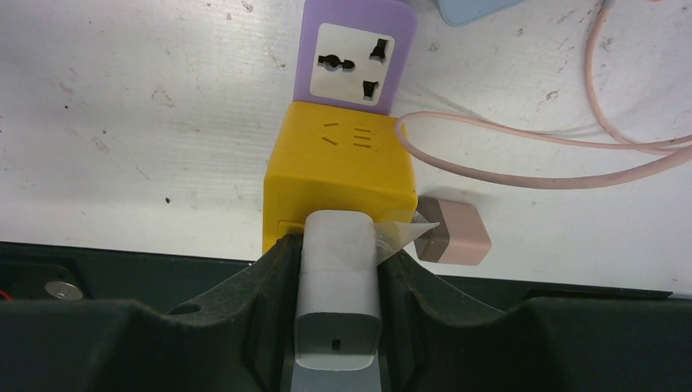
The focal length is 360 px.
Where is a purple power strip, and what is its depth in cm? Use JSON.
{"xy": [380, 16], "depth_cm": 14.7}
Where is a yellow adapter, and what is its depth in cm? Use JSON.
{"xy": [339, 167], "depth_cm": 13.4}
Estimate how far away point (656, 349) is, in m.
0.030
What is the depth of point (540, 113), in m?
0.212
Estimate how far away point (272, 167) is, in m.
0.130
